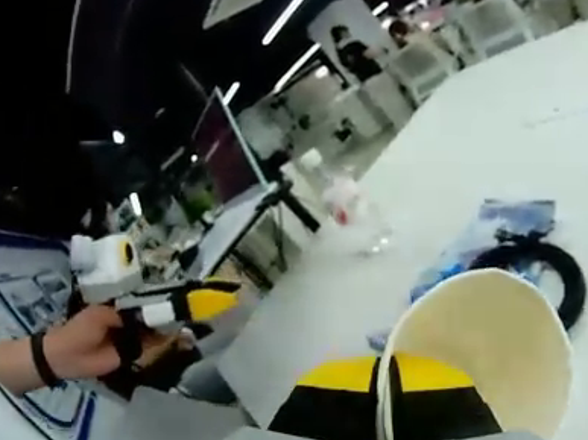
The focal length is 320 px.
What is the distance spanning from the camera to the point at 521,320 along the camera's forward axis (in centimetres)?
9.8

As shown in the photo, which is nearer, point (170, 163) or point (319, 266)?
point (319, 266)

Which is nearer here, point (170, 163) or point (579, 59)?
point (579, 59)

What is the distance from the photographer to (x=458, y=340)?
0.11 metres

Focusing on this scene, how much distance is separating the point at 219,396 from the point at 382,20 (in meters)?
4.85

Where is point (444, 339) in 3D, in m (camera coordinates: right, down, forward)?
(0.056, 0.048, 0.110)

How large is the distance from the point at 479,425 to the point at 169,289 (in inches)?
14.47

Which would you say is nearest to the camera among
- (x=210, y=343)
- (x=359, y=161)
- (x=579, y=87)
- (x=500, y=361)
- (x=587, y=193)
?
(x=500, y=361)

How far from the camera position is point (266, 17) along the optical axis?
4.15m

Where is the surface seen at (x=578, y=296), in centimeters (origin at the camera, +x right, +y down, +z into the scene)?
(20.6, 6.4, 16.7)

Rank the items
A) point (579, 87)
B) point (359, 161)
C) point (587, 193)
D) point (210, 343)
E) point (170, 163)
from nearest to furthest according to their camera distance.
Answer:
point (587, 193)
point (579, 87)
point (210, 343)
point (359, 161)
point (170, 163)

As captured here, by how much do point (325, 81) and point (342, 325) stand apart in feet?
15.92

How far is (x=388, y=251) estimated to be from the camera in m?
0.46

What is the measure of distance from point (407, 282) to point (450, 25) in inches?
135.14

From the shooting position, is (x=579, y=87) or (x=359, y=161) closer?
(x=579, y=87)

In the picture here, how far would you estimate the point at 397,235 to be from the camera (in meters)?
0.47

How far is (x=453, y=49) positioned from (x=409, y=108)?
925 millimetres

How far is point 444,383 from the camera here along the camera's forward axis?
0.08 meters

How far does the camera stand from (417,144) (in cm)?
71.3

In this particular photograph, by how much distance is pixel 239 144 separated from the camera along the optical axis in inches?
25.92

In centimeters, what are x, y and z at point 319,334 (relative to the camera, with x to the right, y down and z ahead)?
(3.0, 15.9, 42.9)

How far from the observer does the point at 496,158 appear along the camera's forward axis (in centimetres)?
41.2

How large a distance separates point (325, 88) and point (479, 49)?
9.395ft
